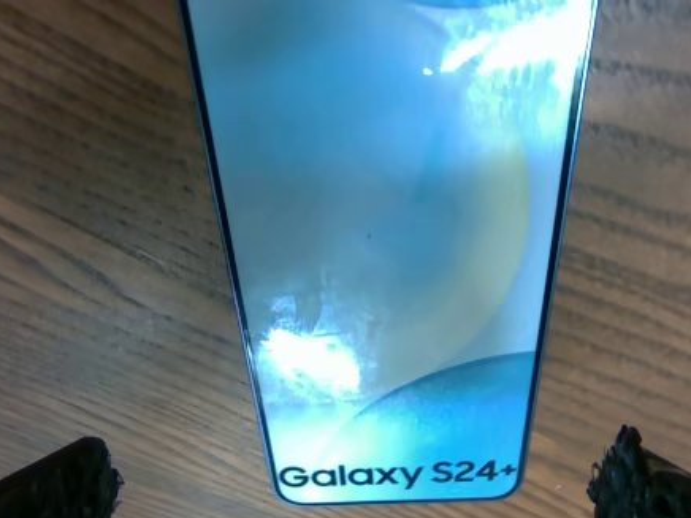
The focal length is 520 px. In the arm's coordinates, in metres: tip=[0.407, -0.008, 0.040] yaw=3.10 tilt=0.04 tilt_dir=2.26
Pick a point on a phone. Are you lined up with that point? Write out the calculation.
Phone: at (390, 108)
Spot straight below the gripper: (358, 348)
Offset right in the picture ≈ 0.006 m
Offset up in the picture ≈ 0.058 m
Picture right, in the arm's axes = (cos(yaw), sin(yaw)) = (cos(3.10), sin(3.10)) = (-0.999, 0.042)
Picture up, in the arm's axes = (-sin(yaw), cos(yaw)) = (-0.042, -0.999)
Move = offset right * picture right + offset up * picture up = 0.006 * (-0.999, 0.042) + 0.058 * (-0.042, -0.999) = (-0.008, -0.058) m
Goal = tip + move = (0.407, -0.008) + (-0.008, -0.058) = (0.399, -0.066) m
Length of the move = sqrt((-0.008)^2 + (-0.058)^2) = 0.059 m
Lined up (within 0.02 m)? 0.059 >= 0.02, so no
